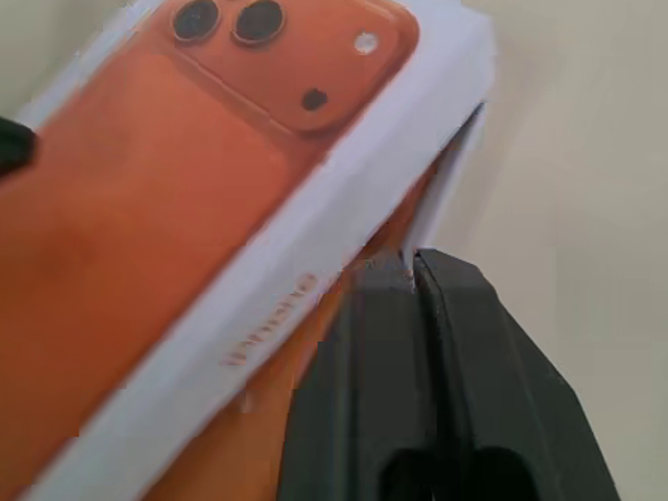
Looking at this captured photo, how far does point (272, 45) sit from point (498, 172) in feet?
0.24

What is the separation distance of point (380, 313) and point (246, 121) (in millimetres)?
83

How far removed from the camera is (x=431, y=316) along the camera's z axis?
73 millimetres

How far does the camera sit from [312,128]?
0.14 m

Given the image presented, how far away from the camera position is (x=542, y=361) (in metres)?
0.07

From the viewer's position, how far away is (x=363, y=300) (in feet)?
0.24

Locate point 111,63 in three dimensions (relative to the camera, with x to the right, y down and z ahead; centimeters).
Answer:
(-6.1, -5.1, 16.0)

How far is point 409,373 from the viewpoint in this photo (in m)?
0.06

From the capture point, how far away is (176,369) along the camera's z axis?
0.12 m

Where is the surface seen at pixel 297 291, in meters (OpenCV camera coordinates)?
(-0.008, 0.009, 0.133)

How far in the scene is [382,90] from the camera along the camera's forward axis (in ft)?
0.44

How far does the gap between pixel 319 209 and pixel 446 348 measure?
0.07 meters

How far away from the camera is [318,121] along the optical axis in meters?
0.14

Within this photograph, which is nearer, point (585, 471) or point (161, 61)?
point (585, 471)

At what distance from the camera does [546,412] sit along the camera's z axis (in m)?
0.06

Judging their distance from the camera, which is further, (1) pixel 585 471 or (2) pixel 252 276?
(2) pixel 252 276

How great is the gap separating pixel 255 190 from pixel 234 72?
3.4 centimetres

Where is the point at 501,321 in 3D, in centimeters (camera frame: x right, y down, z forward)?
(2.0, 0.9, 7.1)

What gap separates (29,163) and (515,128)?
0.13m

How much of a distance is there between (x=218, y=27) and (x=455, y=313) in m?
0.11
